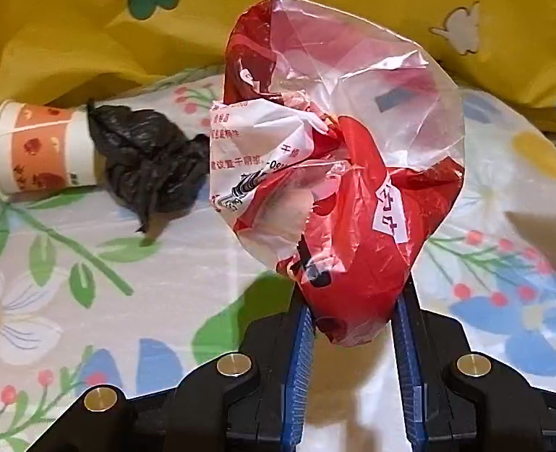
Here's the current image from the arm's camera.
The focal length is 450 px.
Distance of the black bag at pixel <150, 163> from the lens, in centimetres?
About 27.5 centimetres.
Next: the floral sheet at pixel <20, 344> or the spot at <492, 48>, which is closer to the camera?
The floral sheet at pixel <20, 344>.
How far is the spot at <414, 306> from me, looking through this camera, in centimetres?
About 9.8 centimetres.
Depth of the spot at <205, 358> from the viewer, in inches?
About 9.0 inches.
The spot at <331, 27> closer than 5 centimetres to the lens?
No.
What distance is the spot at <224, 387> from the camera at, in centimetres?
About 7.7 centimetres.
